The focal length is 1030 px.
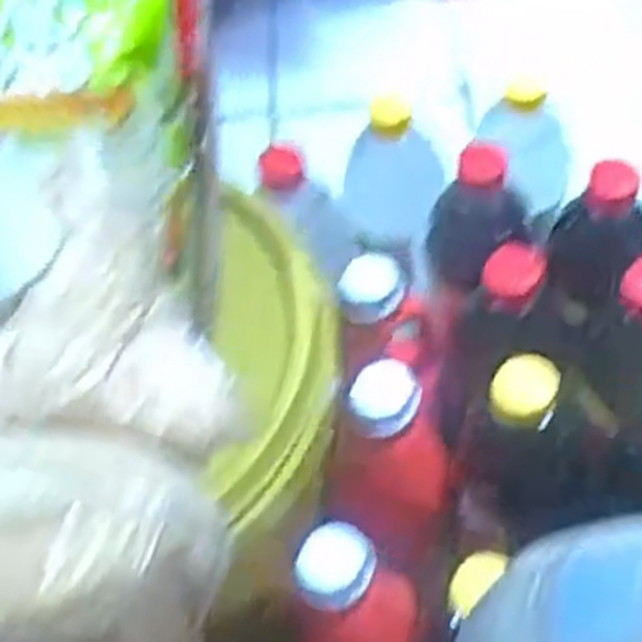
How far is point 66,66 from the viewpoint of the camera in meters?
0.473

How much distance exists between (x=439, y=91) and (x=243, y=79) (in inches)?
8.94

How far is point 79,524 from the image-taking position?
36.4cm

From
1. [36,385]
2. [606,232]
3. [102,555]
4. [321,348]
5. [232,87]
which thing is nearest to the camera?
[102,555]

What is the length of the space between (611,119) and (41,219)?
86.0 centimetres

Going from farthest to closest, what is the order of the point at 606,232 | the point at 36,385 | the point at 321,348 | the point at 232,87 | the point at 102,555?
1. the point at 232,87
2. the point at 606,232
3. the point at 321,348
4. the point at 36,385
5. the point at 102,555

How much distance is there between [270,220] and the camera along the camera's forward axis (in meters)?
0.601

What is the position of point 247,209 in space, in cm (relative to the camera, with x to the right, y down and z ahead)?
(-4.2, -6.4, 59.2)

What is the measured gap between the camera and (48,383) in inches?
16.09

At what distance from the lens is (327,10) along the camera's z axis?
1202 mm

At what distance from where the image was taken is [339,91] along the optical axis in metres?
1.185

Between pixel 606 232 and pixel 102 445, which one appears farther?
pixel 606 232

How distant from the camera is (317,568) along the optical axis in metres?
0.532

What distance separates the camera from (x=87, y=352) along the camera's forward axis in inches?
16.30

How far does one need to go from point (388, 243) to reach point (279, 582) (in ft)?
0.844

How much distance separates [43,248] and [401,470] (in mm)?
291

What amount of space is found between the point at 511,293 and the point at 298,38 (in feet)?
2.237

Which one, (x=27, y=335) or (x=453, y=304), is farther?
(x=453, y=304)

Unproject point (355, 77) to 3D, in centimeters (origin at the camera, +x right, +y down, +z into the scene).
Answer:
(4.0, -27.9, 118.8)

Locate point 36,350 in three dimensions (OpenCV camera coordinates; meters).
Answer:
(-0.113, 0.012, 0.412)

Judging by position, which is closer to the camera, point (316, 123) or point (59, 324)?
point (59, 324)

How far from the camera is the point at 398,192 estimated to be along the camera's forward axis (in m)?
0.727

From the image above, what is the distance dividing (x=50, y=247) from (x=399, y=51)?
2.696 feet
